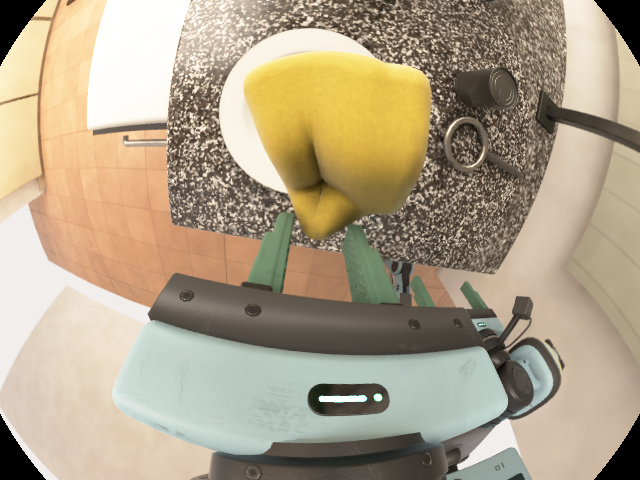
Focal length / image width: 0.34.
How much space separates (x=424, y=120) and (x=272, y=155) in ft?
0.235

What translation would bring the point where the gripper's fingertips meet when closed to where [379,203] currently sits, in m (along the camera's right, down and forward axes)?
(0.034, -0.014, -0.033)

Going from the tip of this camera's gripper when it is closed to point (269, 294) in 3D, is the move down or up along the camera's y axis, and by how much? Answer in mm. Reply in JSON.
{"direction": "down", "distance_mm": 23}

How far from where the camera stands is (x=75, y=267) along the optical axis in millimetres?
1607

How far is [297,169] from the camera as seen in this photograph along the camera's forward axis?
109mm

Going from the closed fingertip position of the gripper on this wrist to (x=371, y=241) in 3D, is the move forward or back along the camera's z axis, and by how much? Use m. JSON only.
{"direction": "forward", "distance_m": 0.252}

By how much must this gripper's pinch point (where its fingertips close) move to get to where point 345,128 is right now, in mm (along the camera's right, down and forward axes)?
(11, -40, -70)

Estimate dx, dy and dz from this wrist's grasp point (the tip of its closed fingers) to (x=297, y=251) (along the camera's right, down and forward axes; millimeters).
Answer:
(-154, 86, 1348)

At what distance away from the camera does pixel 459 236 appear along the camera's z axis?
1.323ft

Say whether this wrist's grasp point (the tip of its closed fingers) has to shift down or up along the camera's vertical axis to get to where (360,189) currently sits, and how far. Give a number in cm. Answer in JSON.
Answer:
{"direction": "up", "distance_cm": 1.9}

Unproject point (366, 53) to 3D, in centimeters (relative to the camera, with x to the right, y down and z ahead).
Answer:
(6.5, -26.0, 22.3)

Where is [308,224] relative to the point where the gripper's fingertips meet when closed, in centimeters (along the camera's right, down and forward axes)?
(-0.7, -0.4, -1.1)

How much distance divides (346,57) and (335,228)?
10.2 centimetres

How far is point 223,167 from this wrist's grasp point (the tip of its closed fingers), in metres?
0.260

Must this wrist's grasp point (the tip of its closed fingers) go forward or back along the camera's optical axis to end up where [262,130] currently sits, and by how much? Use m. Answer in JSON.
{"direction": "back", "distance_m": 0.061}

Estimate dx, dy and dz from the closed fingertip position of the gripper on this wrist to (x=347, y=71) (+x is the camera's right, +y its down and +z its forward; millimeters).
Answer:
(12, -61, -83)

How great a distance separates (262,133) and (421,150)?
0.072m

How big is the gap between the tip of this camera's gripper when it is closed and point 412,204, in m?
0.276

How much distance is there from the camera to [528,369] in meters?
0.158

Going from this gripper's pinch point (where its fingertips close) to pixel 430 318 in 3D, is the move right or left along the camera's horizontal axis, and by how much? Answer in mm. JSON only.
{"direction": "right", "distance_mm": 39}
